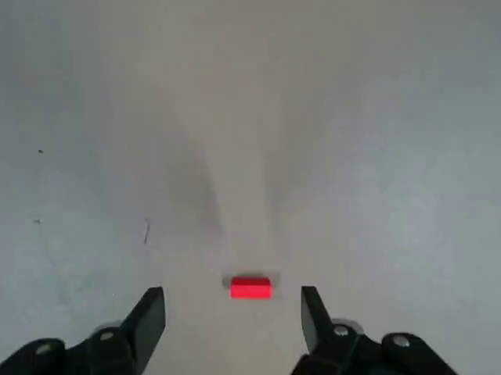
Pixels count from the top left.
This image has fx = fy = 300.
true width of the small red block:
0.016 m
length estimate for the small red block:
0.032 m
